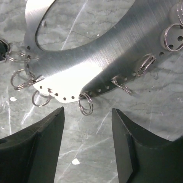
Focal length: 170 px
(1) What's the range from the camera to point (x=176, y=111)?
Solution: 0.158 m.
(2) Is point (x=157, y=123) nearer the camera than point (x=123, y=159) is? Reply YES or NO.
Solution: NO.
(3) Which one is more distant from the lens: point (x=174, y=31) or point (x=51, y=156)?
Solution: Point (x=174, y=31).
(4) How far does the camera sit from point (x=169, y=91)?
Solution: 0.155 m.
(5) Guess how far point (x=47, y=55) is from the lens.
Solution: 0.172 m.
